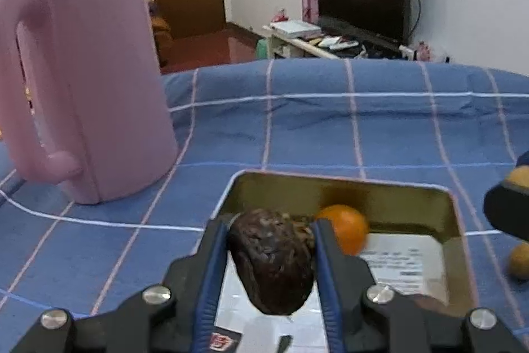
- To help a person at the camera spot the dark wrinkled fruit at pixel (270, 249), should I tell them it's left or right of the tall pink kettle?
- right
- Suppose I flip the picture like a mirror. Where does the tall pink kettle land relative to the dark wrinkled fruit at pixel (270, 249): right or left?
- right
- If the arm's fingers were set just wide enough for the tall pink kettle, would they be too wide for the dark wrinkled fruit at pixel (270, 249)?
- yes
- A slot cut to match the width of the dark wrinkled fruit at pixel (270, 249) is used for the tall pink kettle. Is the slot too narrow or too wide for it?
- too narrow
